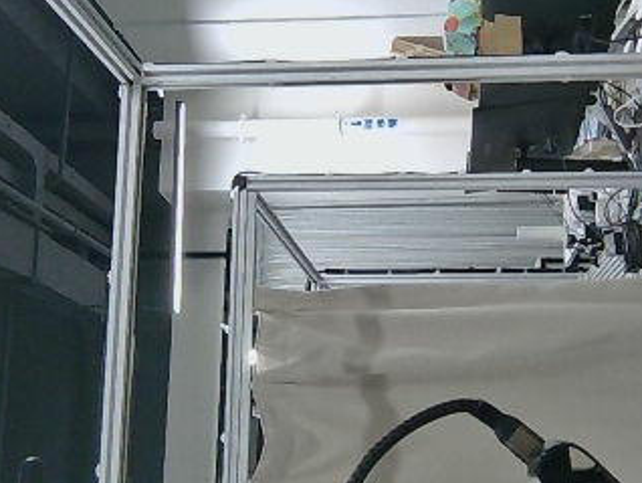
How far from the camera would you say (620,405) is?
6.064 ft

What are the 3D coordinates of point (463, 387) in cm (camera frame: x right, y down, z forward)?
(29.5, 30.1, 191.0)

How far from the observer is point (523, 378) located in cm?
188.9

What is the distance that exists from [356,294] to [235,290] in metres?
0.271

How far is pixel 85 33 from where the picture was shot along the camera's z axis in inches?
50.34

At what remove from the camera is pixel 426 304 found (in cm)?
195.7

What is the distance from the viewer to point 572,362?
1876mm

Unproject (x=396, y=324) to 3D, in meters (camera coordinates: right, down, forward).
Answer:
(0.159, 0.174, 1.949)

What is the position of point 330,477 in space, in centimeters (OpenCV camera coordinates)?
(1.9, 49.1, 192.0)

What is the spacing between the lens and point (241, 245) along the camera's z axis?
6.831ft

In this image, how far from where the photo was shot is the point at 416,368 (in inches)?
75.81

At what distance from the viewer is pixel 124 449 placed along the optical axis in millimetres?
1389

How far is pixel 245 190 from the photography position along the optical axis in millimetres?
2115
